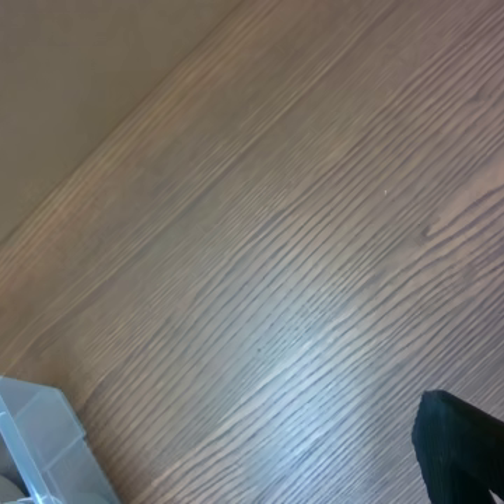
> How much up or down, in tool terms, separates the jaws' aim from the container @ column 35, row 452 (m)? A rough figure will do. Use signs: + is up.
-0.24
